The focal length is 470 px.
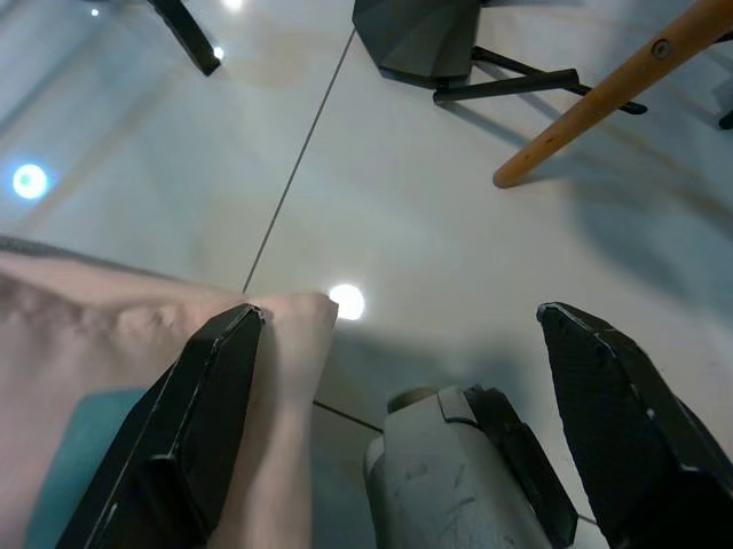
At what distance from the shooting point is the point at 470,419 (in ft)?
0.814

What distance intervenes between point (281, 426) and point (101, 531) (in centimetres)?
4.5

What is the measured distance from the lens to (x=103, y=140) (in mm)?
634

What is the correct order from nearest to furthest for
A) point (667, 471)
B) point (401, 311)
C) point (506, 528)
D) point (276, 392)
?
point (667, 471) → point (276, 392) → point (506, 528) → point (401, 311)

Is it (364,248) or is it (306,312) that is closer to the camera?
(306,312)

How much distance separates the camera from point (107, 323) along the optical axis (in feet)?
0.357

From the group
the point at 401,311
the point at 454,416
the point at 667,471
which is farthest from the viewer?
the point at 401,311

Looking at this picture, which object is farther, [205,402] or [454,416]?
[454,416]

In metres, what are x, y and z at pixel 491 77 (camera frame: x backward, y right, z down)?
(-0.636, 0.167, -0.268)

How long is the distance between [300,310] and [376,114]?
1.751ft

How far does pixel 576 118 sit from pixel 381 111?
10.46 inches

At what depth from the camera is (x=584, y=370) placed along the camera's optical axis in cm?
9.1

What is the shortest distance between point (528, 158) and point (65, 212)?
581 millimetres

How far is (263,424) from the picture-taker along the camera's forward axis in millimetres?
101

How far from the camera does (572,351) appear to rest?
0.097 m

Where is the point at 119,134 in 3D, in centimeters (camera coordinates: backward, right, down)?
(-63.4, -34.0, -18.9)

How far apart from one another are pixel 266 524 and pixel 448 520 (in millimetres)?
115

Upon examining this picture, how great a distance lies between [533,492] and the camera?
0.692 ft

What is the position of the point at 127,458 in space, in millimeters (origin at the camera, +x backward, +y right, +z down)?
(-66, -34, 26)

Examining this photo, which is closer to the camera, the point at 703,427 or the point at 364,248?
the point at 703,427

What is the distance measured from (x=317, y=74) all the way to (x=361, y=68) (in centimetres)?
5.9

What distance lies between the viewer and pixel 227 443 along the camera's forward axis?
0.085m

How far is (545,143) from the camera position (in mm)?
467
